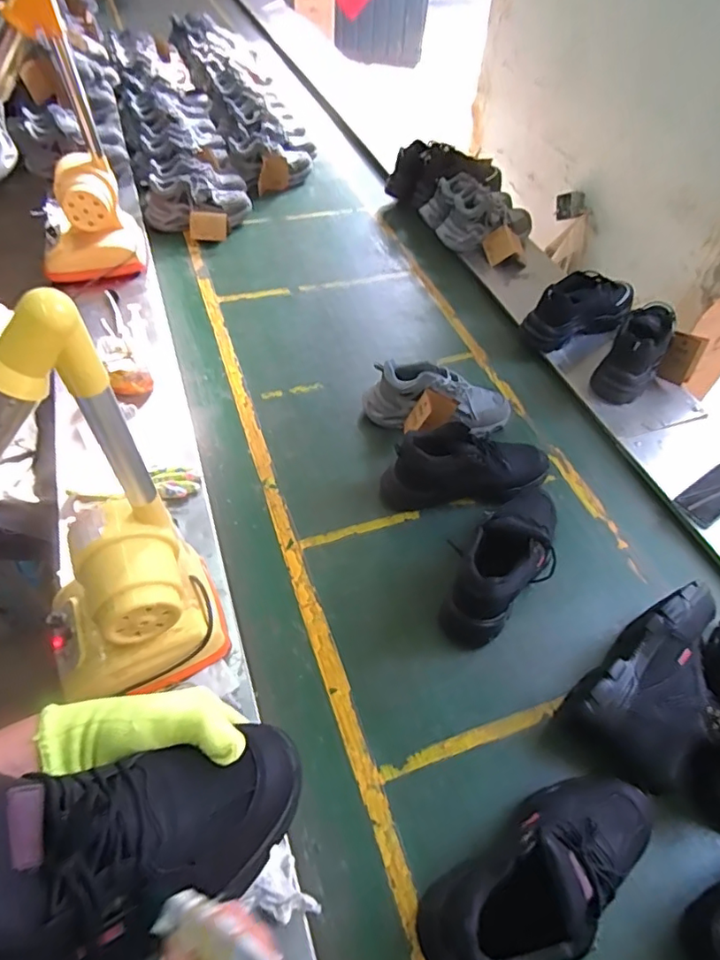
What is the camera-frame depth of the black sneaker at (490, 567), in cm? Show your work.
Opposite edges: (554, 505), (442, 630)
Actual size parallel to the image plane ~ 26.6 cm
Size in pixels = sqrt((554 - 442)**2 + (630 - 505)**2) = 168 px
Focal length ~ 540 px
Distance = focal length * actual size / size in pixels = 540 * 26.6 / 168 = 85.5 cm
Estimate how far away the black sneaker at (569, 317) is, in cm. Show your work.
Opposite edges: (520, 329), (632, 288)
Actual size parallel to the image plane ~ 27.6 cm
Size in pixels = sqrt((632 - 520)**2 + (329 - 288)**2) = 119 px
Distance = focal length * actual size / size in pixels = 540 * 27.6 / 119 = 125.2 cm
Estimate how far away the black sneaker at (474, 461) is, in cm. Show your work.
Opposite edges: (380, 476), (549, 462)
Actual size parallel to the image plane ~ 30.4 cm
Size in pixels = sqrt((549 - 380)**2 + (476 - 462)**2) = 170 px
Distance = focal length * actual size / size in pixels = 540 * 30.4 / 170 = 96.6 cm
